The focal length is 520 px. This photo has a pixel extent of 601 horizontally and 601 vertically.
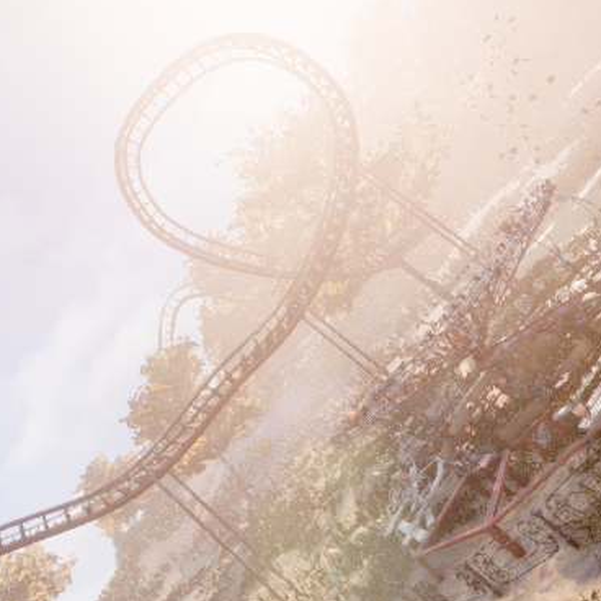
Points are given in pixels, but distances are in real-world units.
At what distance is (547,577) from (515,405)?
7007 mm

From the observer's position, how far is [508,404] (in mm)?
16986

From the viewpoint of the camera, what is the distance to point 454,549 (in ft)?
47.2

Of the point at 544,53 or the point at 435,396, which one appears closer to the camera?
the point at 435,396

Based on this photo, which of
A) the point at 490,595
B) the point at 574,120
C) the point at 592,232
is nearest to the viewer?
the point at 490,595

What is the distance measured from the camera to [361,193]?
3390cm

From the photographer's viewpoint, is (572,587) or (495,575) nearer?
(572,587)

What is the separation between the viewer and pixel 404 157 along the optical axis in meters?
37.3

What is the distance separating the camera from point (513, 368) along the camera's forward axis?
21.4m

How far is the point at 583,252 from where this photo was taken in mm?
22419

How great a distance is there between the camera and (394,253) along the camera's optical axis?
3913 cm

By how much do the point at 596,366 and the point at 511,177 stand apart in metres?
53.6

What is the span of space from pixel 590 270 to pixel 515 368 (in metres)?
4.77

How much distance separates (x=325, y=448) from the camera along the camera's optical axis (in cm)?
4121

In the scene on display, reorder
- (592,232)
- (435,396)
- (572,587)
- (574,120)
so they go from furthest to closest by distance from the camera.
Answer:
(574,120), (435,396), (592,232), (572,587)

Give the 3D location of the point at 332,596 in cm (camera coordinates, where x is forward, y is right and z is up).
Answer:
(2103, 129, -1202)

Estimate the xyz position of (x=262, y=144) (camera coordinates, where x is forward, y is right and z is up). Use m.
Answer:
(42.74, -3.14, 12.69)

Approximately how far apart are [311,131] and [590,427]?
1219 inches

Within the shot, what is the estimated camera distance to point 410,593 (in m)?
14.1

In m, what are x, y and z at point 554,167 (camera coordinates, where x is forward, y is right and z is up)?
(48.69, 23.50, 12.30)

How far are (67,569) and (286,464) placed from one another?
109 ft

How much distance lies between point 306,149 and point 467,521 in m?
27.5

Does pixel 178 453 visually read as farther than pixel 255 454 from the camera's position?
No
